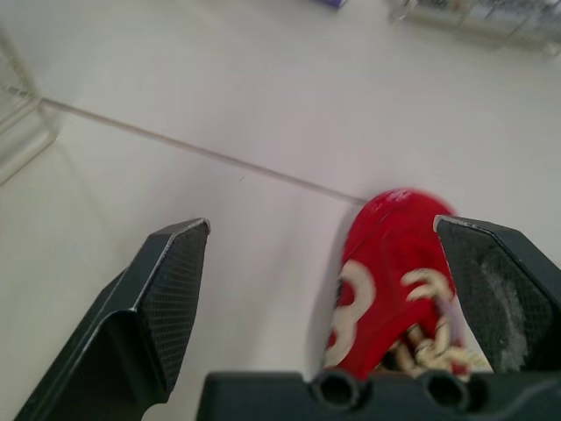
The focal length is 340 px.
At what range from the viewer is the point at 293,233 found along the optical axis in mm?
230

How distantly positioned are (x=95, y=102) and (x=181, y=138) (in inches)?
2.80

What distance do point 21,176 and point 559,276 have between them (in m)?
0.272

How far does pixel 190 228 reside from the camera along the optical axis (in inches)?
3.46

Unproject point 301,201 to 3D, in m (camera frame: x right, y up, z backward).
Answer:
(0.016, 0.007, -0.245)

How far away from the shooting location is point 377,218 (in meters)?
0.207

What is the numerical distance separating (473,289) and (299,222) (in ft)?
0.519

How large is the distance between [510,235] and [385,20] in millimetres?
391

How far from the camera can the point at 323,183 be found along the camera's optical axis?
25.6cm

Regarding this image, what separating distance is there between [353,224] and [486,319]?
0.130m

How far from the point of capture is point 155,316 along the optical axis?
65mm

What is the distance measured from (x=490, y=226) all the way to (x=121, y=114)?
256 millimetres

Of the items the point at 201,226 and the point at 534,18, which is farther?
the point at 534,18

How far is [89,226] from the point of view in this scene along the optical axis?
0.695 feet

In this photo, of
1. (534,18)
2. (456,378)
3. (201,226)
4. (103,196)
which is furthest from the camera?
(534,18)

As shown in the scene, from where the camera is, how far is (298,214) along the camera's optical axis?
23.8 cm

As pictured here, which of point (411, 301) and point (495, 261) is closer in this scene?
point (495, 261)

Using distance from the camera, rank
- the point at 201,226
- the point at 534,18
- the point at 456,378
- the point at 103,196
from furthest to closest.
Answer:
the point at 534,18 → the point at 103,196 → the point at 201,226 → the point at 456,378

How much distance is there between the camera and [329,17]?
14.60 inches

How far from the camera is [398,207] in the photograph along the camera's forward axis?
8.58 inches

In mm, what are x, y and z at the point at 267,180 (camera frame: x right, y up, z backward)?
(-9, 22, -249)

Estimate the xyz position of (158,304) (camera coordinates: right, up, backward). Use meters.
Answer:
(-0.024, -0.018, -0.067)
